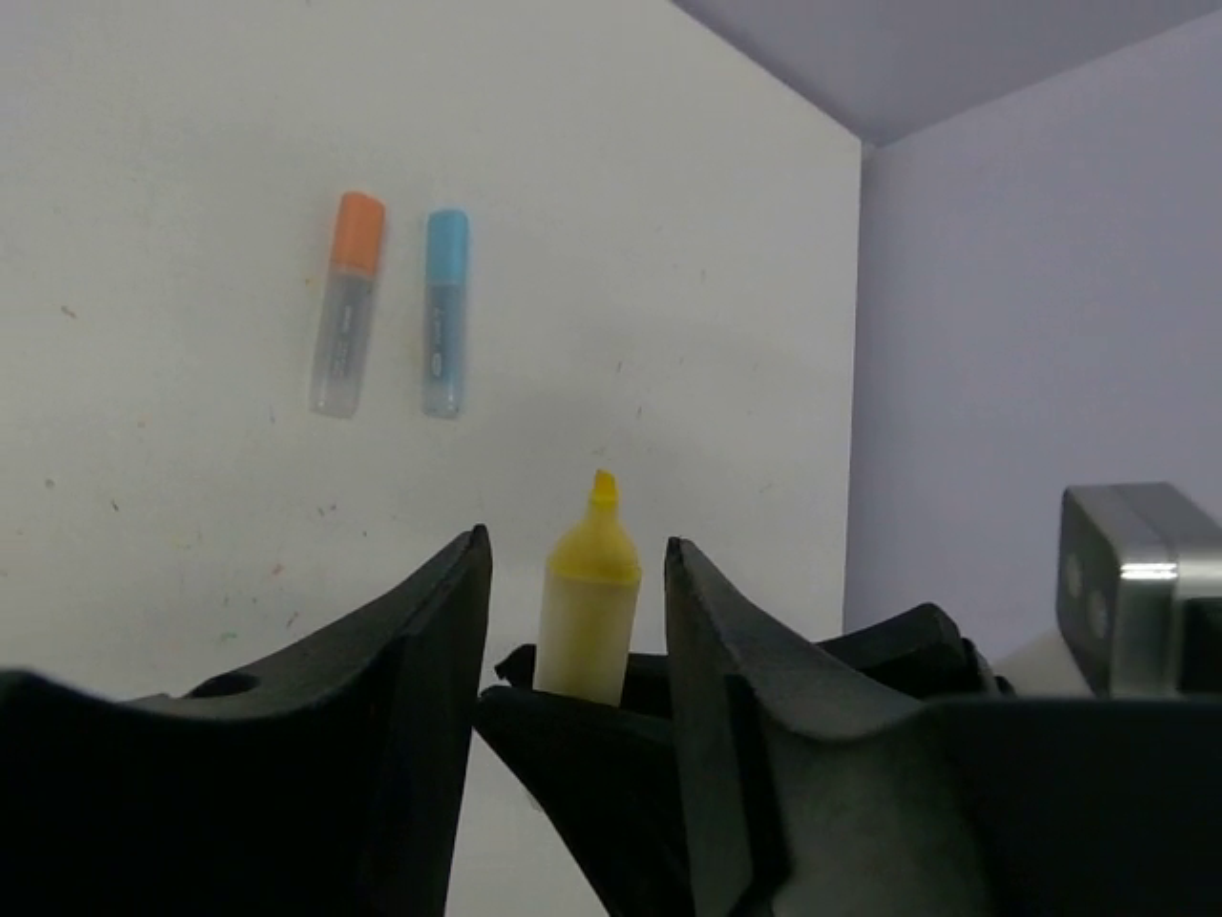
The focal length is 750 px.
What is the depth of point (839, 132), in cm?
70.9
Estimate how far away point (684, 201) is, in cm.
57.3
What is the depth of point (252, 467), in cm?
37.3
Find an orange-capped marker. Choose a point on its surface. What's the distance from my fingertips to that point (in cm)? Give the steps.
Where the fingertips would meet: at (578, 552), depth ≈ 14.9 cm
Orange-capped marker: at (363, 214), depth ≈ 39.6 cm
Ahead = object depth − fingertip depth = 39.6 − 14.9 = 24.7 cm
Right of the fingertips ≈ -12.4 cm
Down from the fingertips ≈ -15.0 cm
Straight-line distance = √(ahead² + right² + down²) = √(24.7² + (-12.4)² + (-15.0)²) = 31.4 cm
